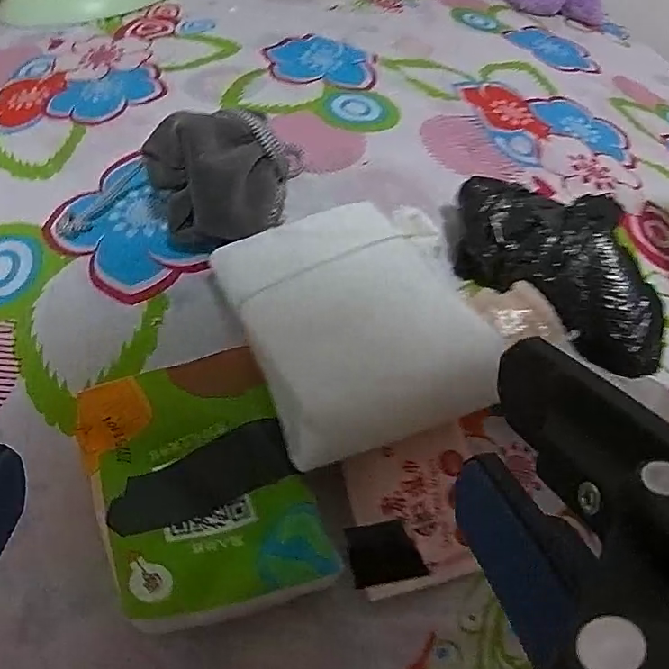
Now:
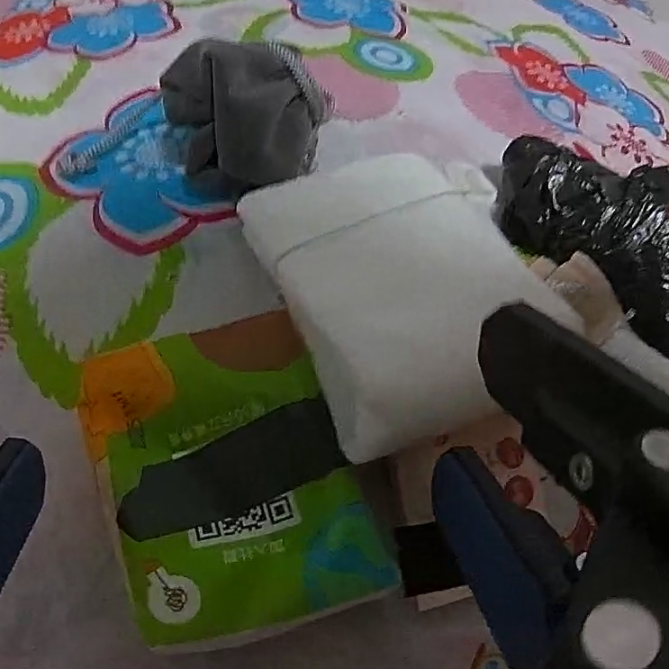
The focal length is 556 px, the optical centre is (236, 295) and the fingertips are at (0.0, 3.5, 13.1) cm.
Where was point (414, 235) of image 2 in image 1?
[360, 276]
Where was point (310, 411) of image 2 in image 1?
[264, 429]
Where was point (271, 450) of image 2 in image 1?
[232, 461]
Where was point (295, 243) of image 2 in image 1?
[256, 289]
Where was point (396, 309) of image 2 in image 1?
[338, 342]
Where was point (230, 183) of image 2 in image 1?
[206, 238]
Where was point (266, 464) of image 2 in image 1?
[229, 473]
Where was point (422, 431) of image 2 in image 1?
[360, 444]
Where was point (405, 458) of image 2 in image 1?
[353, 468]
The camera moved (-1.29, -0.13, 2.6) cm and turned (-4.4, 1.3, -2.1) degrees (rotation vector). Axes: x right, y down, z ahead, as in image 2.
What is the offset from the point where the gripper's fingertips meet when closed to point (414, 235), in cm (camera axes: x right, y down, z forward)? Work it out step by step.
In image 1: (360, 276)
Lens distortion: too large to triangulate
Depth ≈ 13.9 cm
Right of the camera ≈ 4.6 cm
Down from the camera ≈ -1.6 cm
From the fingertips = (right, down, depth) - fingertips = (4.6, -1.6, 13.9) - (0.0, 3.5, 13.1) = (4.6, -5.1, 0.8) cm
Would the fingertips close on that exact spot? no
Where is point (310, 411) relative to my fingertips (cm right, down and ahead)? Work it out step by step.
In image 1: (264, 429)
Lens distortion: small
Without the rotation = (264, 429) rotated by (4.4, -1.3, 2.1) degrees = (247, 385)
Parallax in x = 247 - 310 = -63 px
Pixels from centre = 247 - 236 = 11 px
Depth = (focal length * move right - pixels from centre * move ahead) / parallax = (556 * (-1.29) - 11 * 2.6) / (-63) = (-717.24 - 28.6) / (-63) = -745.84 / (-63) = 11.8 cm
Right of the camera = (x - centre x) * depth / focal length = (310 - 236) * 11.8 / 556 = 1.6 cm
Down from the camera = (y - centre y) * depth / focal length = (411 - 295) * 11.8 / 556 = 2.5 cm
From the fingertips = (right, down, depth) - fingertips = (1.6, 2.5, 11.8) - (0.0, 3.5, 13.1) = (1.6, -1.0, -1.3) cm
Would the fingertips close on that exact spot? maybe
